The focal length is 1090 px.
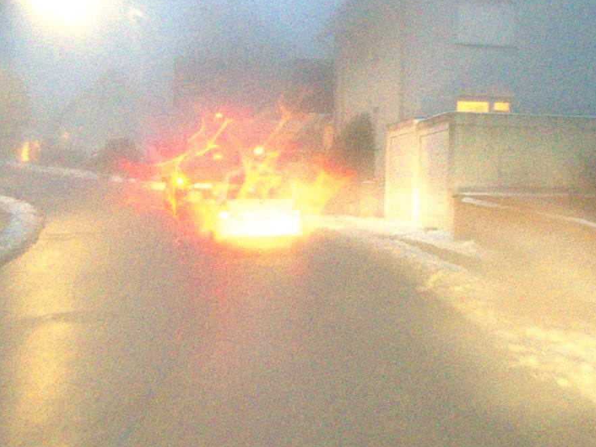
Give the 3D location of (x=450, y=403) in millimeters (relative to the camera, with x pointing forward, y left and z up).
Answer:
(7218, -1004, -1127)

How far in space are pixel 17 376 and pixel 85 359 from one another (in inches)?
28.1

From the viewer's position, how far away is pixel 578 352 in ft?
28.9

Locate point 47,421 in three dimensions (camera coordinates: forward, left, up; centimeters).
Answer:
(675, 150, -113)

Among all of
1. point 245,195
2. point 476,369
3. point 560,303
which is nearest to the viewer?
point 476,369

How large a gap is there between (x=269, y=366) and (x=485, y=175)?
15.3 metres

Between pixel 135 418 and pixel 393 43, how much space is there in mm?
27531

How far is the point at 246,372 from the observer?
27.1 ft

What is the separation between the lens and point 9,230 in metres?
23.6

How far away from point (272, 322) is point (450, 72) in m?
21.5

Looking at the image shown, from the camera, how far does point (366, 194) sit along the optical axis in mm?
28730

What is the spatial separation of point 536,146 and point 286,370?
52.8ft

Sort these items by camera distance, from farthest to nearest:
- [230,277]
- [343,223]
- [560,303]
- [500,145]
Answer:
[343,223], [500,145], [230,277], [560,303]

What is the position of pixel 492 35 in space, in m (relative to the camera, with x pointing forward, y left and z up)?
(31.57, -5.68, 5.25)

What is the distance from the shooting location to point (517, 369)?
8194 mm

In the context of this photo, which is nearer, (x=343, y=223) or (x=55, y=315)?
(x=55, y=315)

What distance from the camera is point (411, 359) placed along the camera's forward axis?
8.81m

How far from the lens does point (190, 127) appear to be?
75802mm

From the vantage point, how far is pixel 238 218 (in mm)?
18713

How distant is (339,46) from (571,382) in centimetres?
3672

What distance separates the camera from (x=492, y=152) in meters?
23.1

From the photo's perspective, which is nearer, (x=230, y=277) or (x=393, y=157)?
(x=230, y=277)
